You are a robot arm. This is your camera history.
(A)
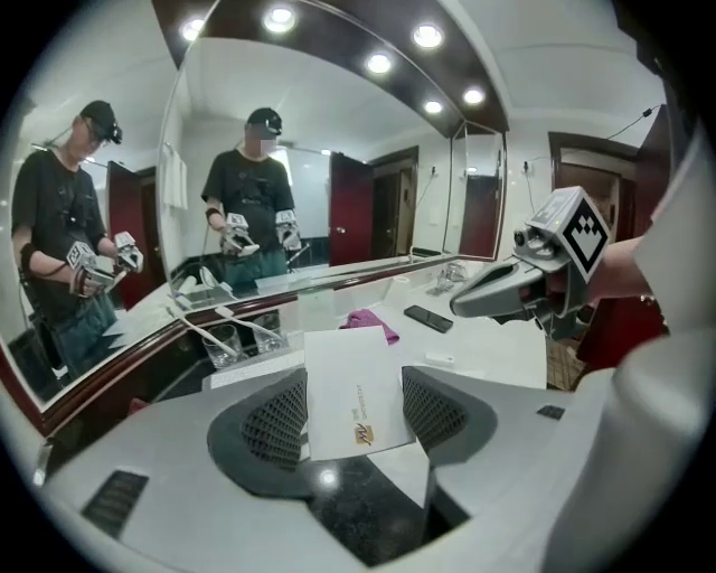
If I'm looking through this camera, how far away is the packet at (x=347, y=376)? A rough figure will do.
It's about 0.1 meters away.
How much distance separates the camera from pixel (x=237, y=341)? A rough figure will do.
0.3 meters from the camera.
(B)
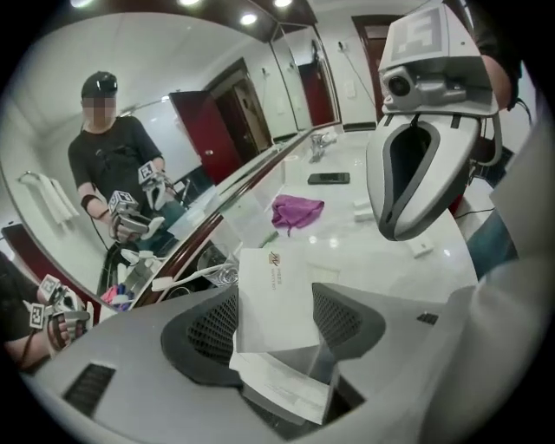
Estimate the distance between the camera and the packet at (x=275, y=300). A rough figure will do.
Close to 0.1 meters.
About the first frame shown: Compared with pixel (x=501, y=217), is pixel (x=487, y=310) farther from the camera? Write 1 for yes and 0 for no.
0
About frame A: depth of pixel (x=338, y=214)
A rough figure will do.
The camera is 1.8 meters from pixel (x=338, y=214).
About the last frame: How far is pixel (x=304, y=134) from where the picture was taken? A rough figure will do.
It's 0.8 meters away.
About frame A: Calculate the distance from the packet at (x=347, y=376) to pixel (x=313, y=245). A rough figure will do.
Roughly 2.8 meters in a straight line.
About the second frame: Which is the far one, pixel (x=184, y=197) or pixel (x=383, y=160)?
Pixel (x=184, y=197) lies farther out.
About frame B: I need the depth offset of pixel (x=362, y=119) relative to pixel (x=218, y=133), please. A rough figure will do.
Just about -0.6 meters.
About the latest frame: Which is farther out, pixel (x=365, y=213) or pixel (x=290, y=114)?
It would be pixel (x=290, y=114).
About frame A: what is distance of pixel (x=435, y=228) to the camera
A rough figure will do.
I'd say 1.5 meters.
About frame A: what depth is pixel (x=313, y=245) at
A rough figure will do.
Roughly 2.8 meters.
